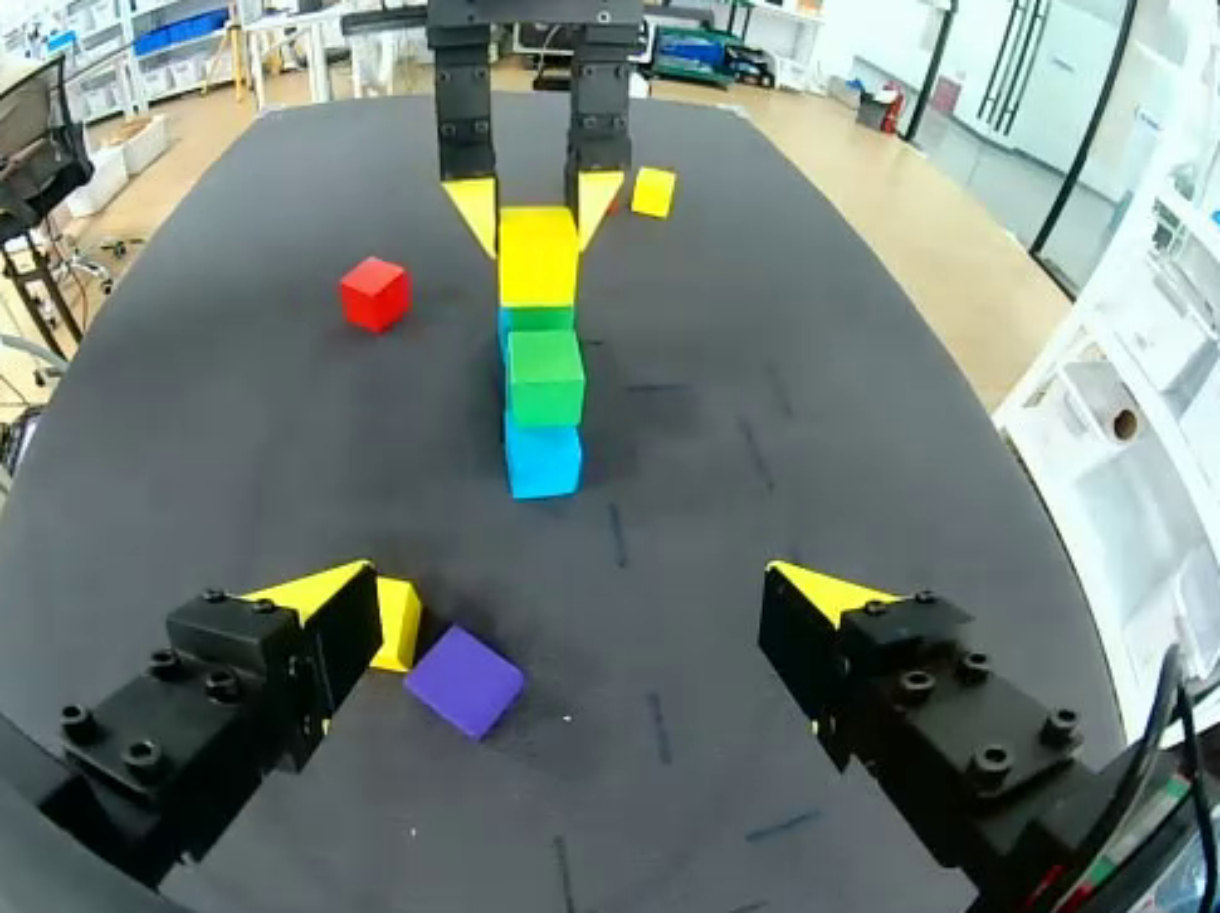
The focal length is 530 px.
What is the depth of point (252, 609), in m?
0.064
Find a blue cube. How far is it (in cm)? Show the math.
Location: (542, 453)
Edges: (506, 456), (581, 450)
Apparent span = sqrt((581 - 506)^2 + (456 - 450)^2) = 75 px
Real span: about 3.2 cm
Depth = focal length * real span / apparent span = 530 * 3.2 / 75 = 22.6 cm
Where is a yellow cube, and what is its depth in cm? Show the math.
Location: (537, 262)
Edges: (538, 207), (538, 305)
Apparent span = 305 - 207 = 98 px
Real span: about 4.1 cm
Depth = focal length * real span / apparent span = 530 * 4.1 / 98 = 22.2 cm
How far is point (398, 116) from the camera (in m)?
0.545
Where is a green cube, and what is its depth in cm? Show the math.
Location: (542, 358)
Edges: (545, 333), (545, 426)
Apparent span = 426 - 333 = 93 px
Real span: about 4.0 cm
Depth = focal length * real span / apparent span = 530 * 4.0 / 93 = 22.8 cm
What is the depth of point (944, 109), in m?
3.150
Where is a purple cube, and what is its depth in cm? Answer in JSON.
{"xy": [464, 680], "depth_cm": 15.4}
